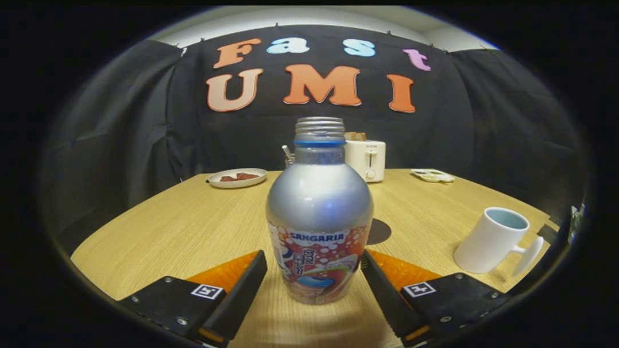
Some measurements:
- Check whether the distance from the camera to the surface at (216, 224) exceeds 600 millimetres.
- Nope
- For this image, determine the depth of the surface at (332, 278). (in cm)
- Roughly 10.4 centimetres from the viewpoint.
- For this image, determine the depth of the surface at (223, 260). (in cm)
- Around 17.7 centimetres.
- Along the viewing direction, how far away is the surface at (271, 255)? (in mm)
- Looks like 193 millimetres.
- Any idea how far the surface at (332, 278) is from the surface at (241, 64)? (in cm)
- I'd say 85.9 centimetres.
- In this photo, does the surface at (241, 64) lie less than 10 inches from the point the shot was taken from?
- Nope
